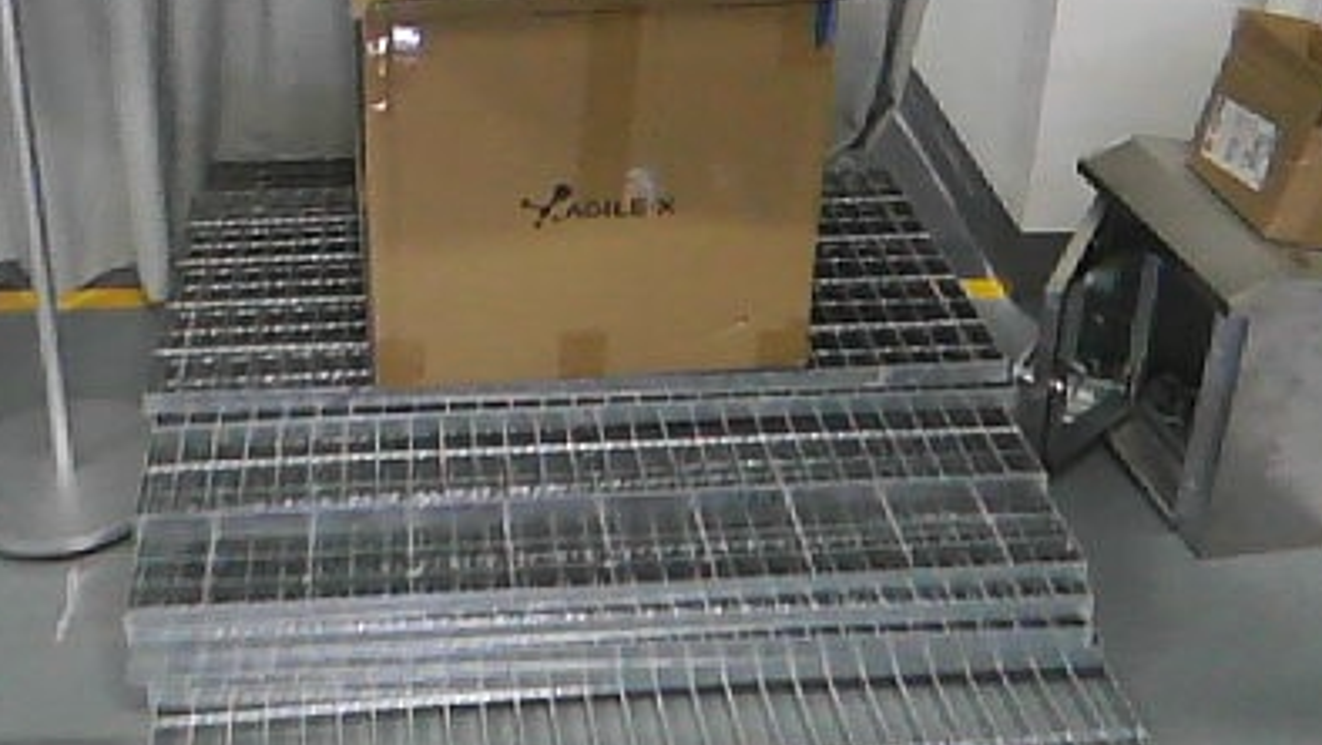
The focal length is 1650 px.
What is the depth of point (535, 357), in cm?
182.7
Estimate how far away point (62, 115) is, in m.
2.30
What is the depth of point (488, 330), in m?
1.81
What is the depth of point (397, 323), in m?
1.79
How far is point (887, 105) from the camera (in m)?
2.35
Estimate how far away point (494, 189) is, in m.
1.74
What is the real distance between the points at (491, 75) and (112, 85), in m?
0.81
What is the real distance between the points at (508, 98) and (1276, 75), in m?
0.87
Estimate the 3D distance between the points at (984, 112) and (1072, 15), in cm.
32.3
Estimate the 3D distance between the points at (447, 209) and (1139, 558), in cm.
93.5
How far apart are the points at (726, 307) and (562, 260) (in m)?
0.19
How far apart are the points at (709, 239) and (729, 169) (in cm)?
8.5
